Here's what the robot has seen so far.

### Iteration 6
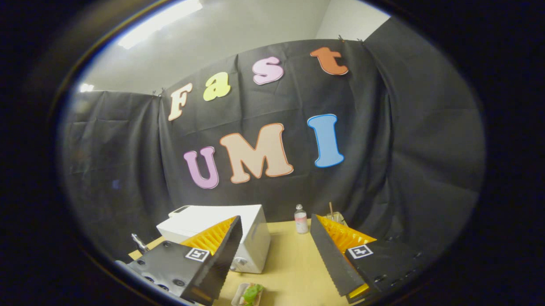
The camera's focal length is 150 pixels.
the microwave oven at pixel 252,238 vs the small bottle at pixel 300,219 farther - the small bottle
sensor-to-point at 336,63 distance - 24.6 inches

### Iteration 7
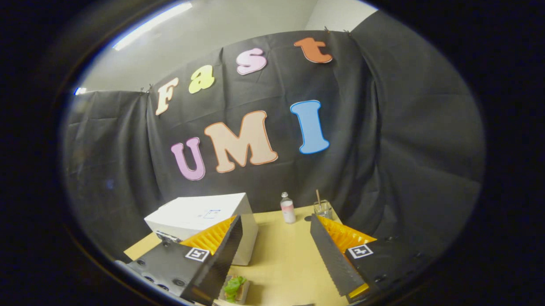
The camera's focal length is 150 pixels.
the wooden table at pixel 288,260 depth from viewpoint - 14.4 inches

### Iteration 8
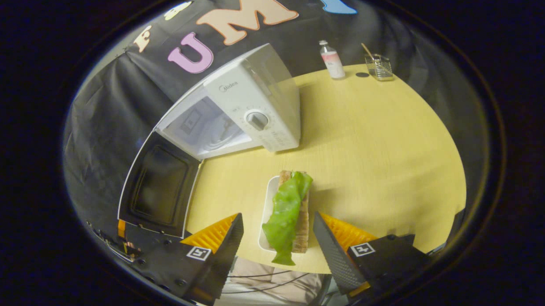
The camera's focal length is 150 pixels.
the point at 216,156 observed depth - 18.3 inches
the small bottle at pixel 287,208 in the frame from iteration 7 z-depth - 24.4 inches

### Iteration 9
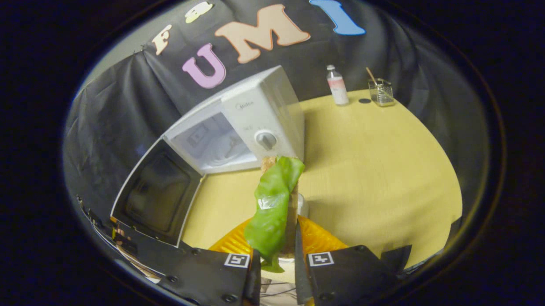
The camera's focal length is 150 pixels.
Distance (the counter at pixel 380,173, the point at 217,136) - 22.7 inches
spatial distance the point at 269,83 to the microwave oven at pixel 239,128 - 4.5 inches
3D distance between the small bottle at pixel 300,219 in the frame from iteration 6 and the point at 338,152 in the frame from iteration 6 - 16.8 inches
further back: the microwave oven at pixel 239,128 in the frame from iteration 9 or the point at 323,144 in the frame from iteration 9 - the point at 323,144 in the frame from iteration 9
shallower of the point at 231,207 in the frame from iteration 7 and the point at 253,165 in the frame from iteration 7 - the point at 231,207 in the frame from iteration 7
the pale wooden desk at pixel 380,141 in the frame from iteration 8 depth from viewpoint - 9.0 inches
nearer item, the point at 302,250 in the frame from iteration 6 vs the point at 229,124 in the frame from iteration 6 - the point at 302,250 in the frame from iteration 6
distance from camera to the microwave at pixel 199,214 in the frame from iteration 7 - 16.1 inches
